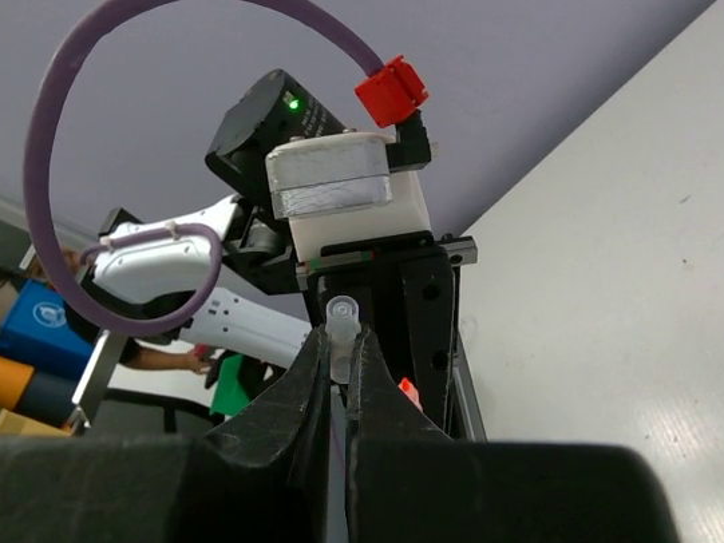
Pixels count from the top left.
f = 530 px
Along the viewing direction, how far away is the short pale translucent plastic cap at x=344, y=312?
It's 13.9 centimetres away.

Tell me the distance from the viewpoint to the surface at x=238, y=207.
About 38.2 centimetres from the camera.

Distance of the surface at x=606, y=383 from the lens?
Around 50.8 centimetres.

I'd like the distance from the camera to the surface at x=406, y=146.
19.0 centimetres, roughly.

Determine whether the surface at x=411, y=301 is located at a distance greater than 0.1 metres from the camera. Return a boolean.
true

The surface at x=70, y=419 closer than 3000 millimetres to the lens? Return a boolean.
true

